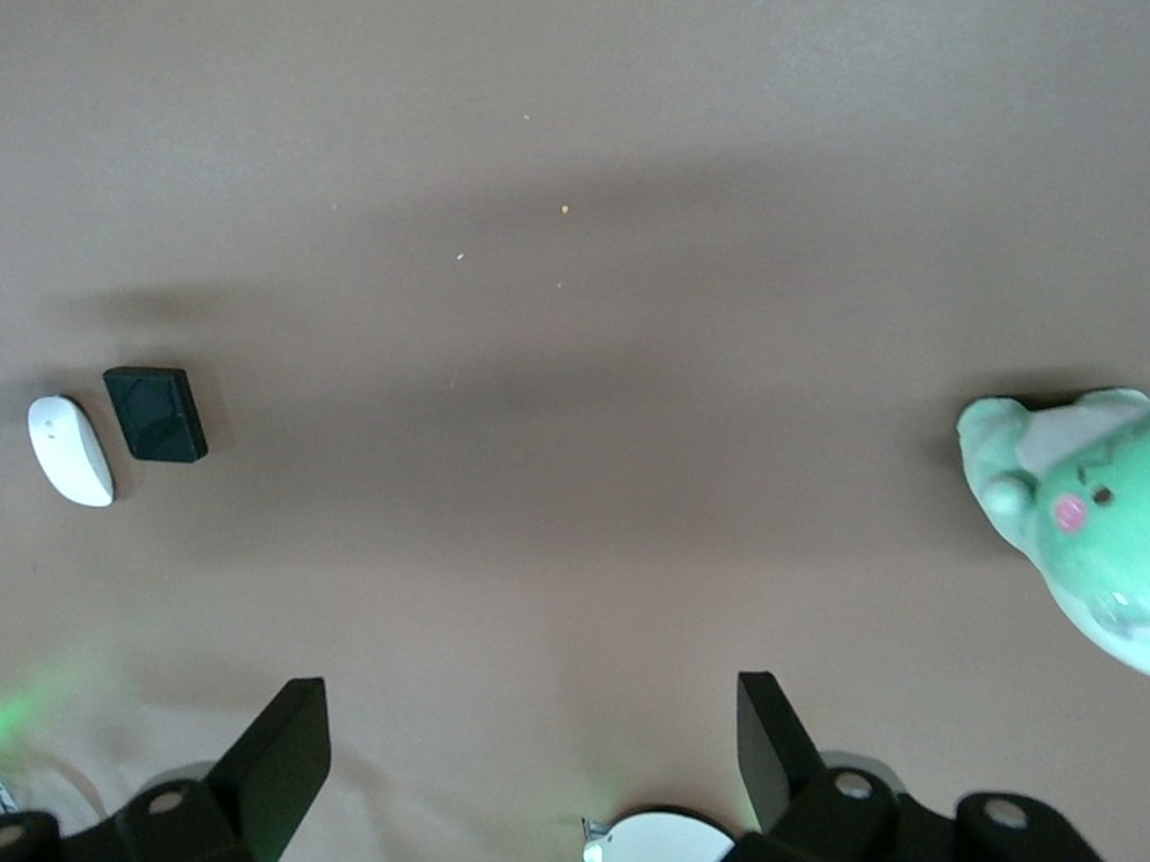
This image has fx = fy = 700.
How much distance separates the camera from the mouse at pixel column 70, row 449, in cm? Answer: approximately 62.9 cm
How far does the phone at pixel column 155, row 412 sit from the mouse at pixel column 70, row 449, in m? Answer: approximately 0.121 m
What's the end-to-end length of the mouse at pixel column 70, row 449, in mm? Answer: approximately 113 mm
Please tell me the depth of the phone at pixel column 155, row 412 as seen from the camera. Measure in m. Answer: approximately 0.583 m
